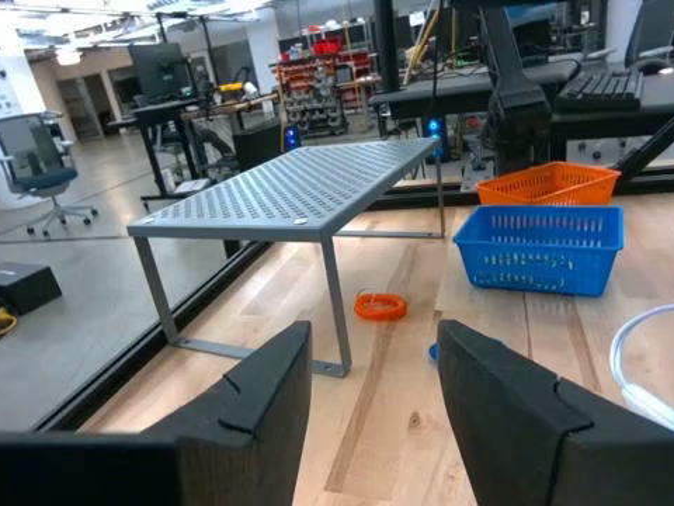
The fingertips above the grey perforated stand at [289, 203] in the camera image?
No.
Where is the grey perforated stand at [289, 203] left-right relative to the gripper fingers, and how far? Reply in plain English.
52mm left, approximately.
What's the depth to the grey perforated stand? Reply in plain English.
That's 410mm.
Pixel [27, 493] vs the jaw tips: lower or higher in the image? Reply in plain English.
In the image, pixel [27, 493] appears lower than the jaw tips.
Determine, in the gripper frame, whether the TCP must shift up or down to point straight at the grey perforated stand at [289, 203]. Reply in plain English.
Shift down.
